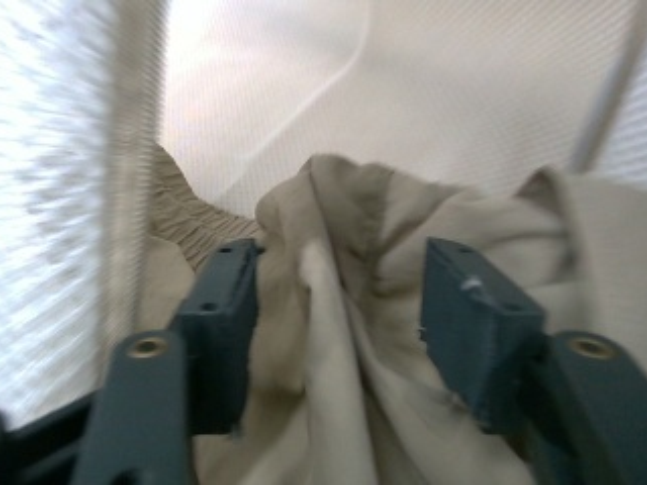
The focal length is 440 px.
How far does pixel (534, 166) lie from the point of view of this shot? A rough figure will do.
=> around 22 cm
Report the depth value at pixel (639, 61). A rough figure will do.
=> around 24 cm
Does the camera see pixel (470, 324) from a shorter distance than pixel (290, 118)? True or false?
=> true
Guess how far pixel (597, 358) is from the lens. A rough figure will do.
=> around 6 cm
Compared with pixel (187, 23), is pixel (534, 65) closer to the camera? True or false?
=> true
how far apart pixel (639, 61) and pixel (290, 118)
A rough figure will do.
=> around 19 cm
What is the true 3D distance from pixel (534, 166) to pixel (534, 65)? A rough figure will do.
=> around 8 cm
